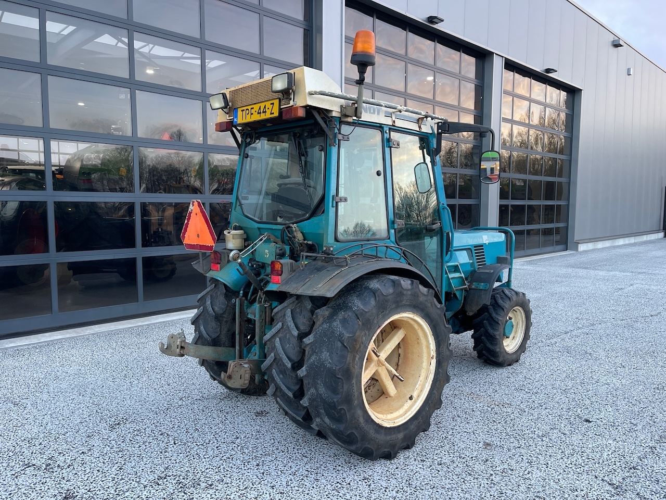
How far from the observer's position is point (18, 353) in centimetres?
496

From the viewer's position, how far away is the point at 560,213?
15336 mm

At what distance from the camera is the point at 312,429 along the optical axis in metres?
2.71

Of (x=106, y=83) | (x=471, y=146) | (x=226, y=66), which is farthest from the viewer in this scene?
(x=471, y=146)

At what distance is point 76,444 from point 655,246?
67.1 feet

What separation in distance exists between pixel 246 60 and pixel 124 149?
2.48m

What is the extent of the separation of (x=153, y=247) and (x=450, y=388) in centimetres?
465

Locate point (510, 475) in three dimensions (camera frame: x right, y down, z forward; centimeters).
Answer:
(105, 134, 273)

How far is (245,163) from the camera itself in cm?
372

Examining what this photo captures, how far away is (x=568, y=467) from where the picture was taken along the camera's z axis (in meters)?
2.81

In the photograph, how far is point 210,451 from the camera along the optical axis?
302cm

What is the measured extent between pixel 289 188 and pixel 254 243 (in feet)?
1.55

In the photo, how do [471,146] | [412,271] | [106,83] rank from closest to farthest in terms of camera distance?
[412,271] → [106,83] → [471,146]

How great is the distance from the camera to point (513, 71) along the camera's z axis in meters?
12.9

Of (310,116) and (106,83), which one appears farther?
(106,83)

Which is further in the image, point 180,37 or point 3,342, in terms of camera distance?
point 180,37

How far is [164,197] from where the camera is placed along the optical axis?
6695 mm

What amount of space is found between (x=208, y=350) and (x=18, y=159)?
407 centimetres

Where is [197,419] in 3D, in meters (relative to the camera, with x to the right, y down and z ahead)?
(-1.02, 1.27, 3.46)

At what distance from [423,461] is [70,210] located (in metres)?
5.27

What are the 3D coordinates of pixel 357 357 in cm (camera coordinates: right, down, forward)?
(14, 63, 270)

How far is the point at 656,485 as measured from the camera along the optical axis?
263 cm

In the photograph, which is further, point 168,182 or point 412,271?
point 168,182
